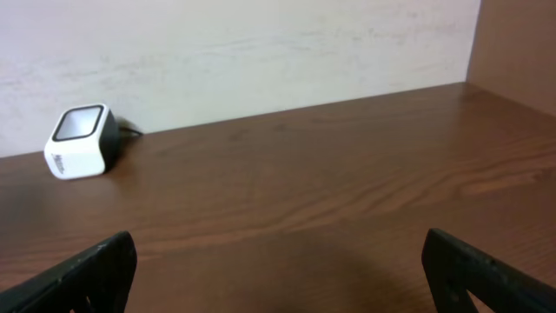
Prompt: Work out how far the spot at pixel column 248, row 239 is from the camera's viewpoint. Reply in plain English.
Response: The range from the camera to the spot at pixel column 248, row 239 is 30.8 cm.

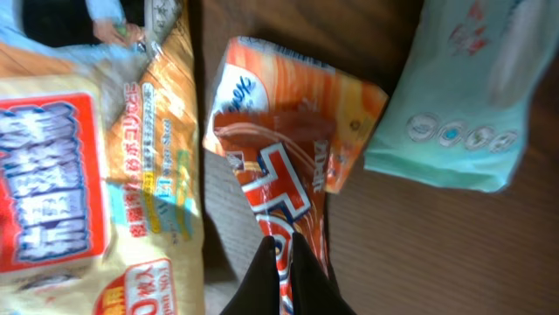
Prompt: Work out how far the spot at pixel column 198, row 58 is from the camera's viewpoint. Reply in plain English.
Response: The range from the camera to the spot at pixel column 198, row 58 is 15.0 cm.

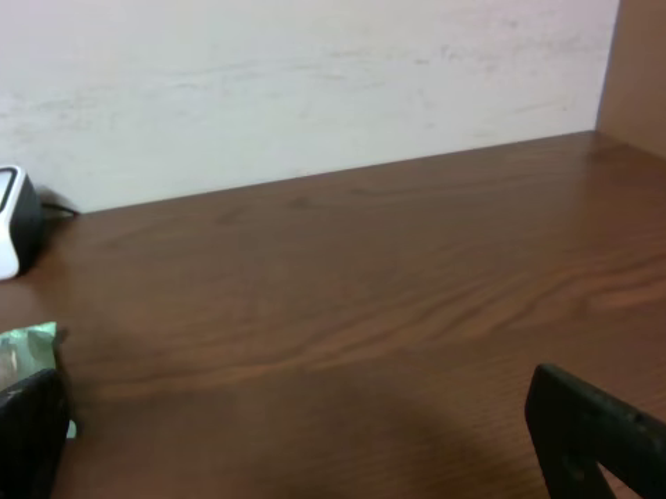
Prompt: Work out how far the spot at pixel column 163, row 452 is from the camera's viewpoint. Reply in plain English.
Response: The range from the camera to the spot at pixel column 163, row 452 is 26.1 cm.

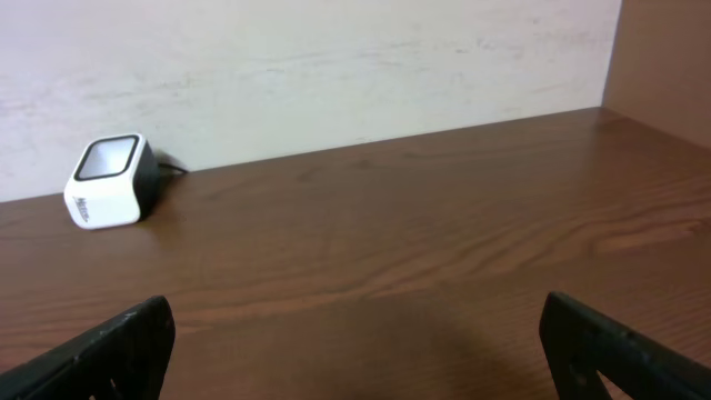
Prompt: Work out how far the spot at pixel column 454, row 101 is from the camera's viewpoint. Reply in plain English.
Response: The range from the camera to the spot at pixel column 454, row 101 is 57.6 cm.

